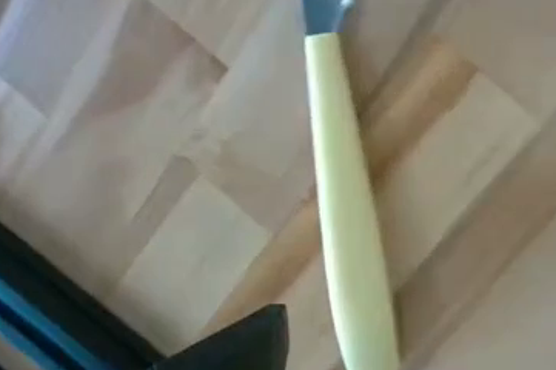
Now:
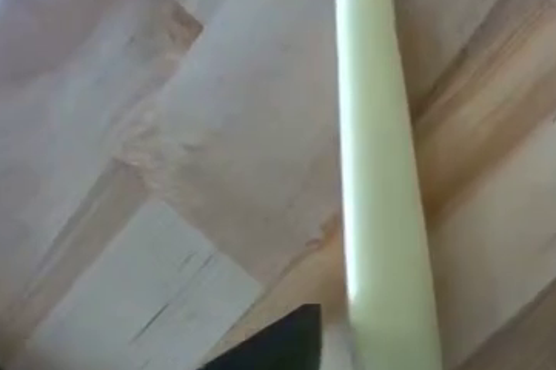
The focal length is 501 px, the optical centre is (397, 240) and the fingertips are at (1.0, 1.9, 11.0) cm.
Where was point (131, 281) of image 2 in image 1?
[187, 234]
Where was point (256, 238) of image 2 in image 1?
[265, 199]
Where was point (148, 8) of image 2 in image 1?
[196, 58]
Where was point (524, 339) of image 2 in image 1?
[446, 260]
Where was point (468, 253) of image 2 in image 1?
[403, 204]
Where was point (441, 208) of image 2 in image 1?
[382, 175]
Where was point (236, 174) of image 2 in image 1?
[251, 160]
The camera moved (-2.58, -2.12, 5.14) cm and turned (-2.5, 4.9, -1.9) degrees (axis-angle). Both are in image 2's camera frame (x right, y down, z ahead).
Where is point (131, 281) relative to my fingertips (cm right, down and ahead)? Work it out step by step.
Match in image 1: (187, 234)
Lens distortion: small
Corrected for the turn = (187, 234) rotated by (2.5, -4.9, 1.9) degrees = (135, 203)
Parallax in y = 203 - 281 = -78 px
Pixels from centre = 203 - 240 = -37 px
Depth = (focal length * move down - pixels from centre * move ahead) / parallax = (501 * (-2.12) - (-37) * 5.14) / (-78) = (-1062.12 - (-190.18)) / (-78) = -871.94 / (-78) = 11.2 cm
Right of the camera = (x - centre x) * depth / focal length = (131 - 397) * 11.2 / 501 = -5.9 cm
Down from the camera = (y - centre y) * depth / focal length = (281 - 240) * 11.2 / 501 = 0.9 cm
From the fingertips = (right, down, depth) - fingertips = (-5.9, 0.9, 11.2) - (1.0, 1.9, 11.0) = (-6.9, -1.0, 0.2) cm
Between the fingers? no
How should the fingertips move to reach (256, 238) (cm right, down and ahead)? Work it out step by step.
Match in image 1: (265, 199)
Lens distortion: small
Corrected for the turn = (265, 199) rotated by (2.5, -4.9, 1.9) degrees = (219, 170)
Parallax in y = 170 - 238 = -68 px
Pixels from centre = 170 - 240 = -70 px
Depth = (focal length * move down - pixels from centre * move ahead) / parallax = (501 * (-2.12) - (-70) * 5.14) / (-68) = (-1062.12 - (-359.8)) / (-68) = -702.32 / (-68) = 10.3 cm
Right of the camera = (x - centre x) * depth / focal length = (256 - 397) * 10.3 / 501 = -2.9 cm
Down from the camera = (y - centre y) * depth / focal length = (238 - 240) * 10.3 / 501 = 0.0 cm
From the fingertips = (right, down, depth) - fingertips = (-2.9, 0.0, 10.3) - (1.0, 1.9, 11.0) = (-3.9, -1.9, -0.7) cm
Between the fingers? no
